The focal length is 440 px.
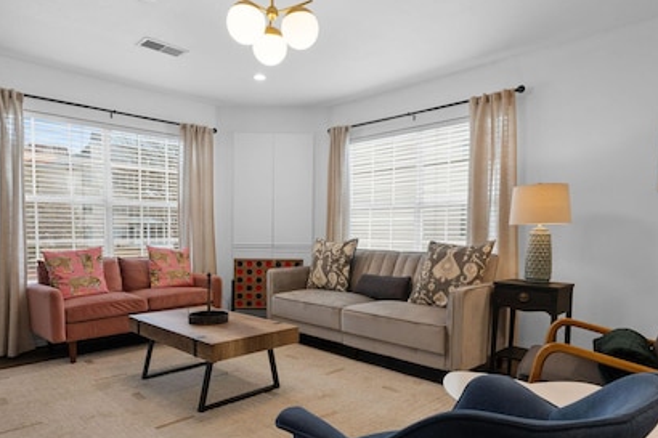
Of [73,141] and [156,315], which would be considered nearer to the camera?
[156,315]

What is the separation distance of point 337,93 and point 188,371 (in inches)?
127

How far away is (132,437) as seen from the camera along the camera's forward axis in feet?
7.60

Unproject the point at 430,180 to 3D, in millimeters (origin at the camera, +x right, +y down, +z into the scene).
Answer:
(1046, -401, 4524)

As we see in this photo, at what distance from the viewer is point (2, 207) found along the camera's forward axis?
12.3 ft

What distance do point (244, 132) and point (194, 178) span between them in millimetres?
908

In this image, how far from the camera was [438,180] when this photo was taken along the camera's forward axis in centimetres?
445

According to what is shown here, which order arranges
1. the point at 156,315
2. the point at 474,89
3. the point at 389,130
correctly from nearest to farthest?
1. the point at 156,315
2. the point at 474,89
3. the point at 389,130

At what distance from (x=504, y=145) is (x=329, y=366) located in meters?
2.34

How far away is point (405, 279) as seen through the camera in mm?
3979

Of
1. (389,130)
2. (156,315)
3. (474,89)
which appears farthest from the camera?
(389,130)

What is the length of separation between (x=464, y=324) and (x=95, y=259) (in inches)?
127

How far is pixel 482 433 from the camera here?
0.75 metres

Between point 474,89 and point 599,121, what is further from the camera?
point 474,89

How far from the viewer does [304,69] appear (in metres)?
4.16

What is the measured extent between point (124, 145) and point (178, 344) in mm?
2809

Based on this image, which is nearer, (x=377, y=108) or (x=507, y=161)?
(x=507, y=161)

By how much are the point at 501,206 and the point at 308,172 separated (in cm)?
255

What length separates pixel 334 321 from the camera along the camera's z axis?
12.2 feet

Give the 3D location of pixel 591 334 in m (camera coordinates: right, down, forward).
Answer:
(2.00, 0.87, 3.40)

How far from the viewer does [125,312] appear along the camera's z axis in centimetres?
377

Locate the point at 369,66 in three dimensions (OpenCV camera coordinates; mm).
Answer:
(381, -1414, 4050)

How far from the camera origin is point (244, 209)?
555 centimetres
